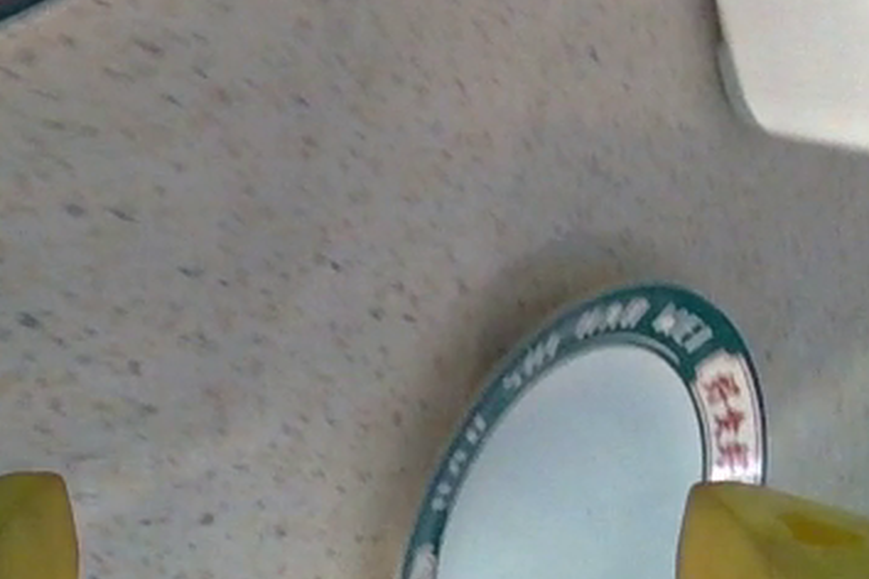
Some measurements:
Input: To set a sponge in the same half of the image as the part of the green-rimmed plate near (570, 538), should the robot put it in the left or right half?
Output: right
Input: Of the two sideways gaps around the green-rimmed plate near (570, 538), is the gap to the left border the smaller one?
Output: no
